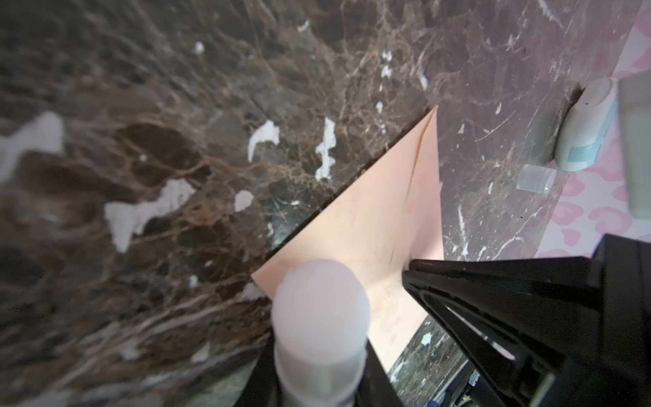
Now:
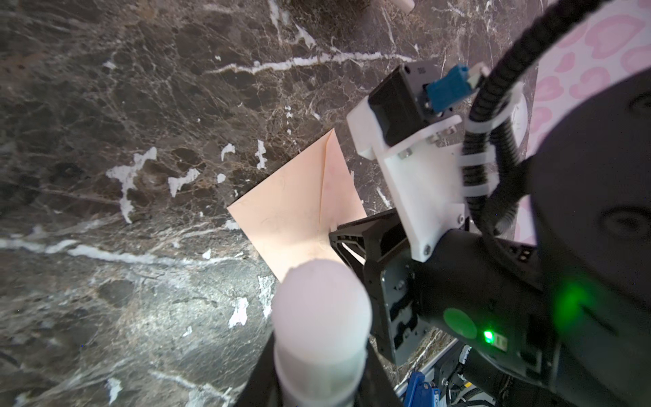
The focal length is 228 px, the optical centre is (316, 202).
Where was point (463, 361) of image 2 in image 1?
[472, 384]
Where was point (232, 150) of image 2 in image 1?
[273, 137]
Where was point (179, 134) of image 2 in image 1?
[140, 82]
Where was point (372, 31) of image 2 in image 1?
out of view
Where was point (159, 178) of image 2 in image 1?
[76, 206]
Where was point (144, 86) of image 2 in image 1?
out of view
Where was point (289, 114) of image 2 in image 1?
[386, 70]
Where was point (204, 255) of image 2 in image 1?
[196, 358]
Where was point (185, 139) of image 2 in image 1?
[159, 99]
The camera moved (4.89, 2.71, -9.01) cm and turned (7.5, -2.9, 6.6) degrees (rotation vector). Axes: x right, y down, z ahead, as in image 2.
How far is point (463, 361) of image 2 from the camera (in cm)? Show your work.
Same point in image 1: (472, 384)
Lens distortion: small, but non-square pixels can throw off triangulation
Depth ≈ 43.2 cm
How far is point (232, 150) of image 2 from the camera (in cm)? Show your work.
Same point in image 1: (273, 137)
Lens distortion: small
Without the rotation = (273, 137) rotated by (-7.5, 2.9, -6.6) degrees = (281, 173)
Disparity in x = 281 − 232 = 49 px
Pixels from centre = 281 − 316 = -35 px
Depth = (focal length × move right − pixels from centre × move ahead) / disparity = (228 × 4.89 − (-35) × (-9.01)) / 49 = (1114.92 − 315.35) / 49 = 799.57 / 49 = 16.3 cm
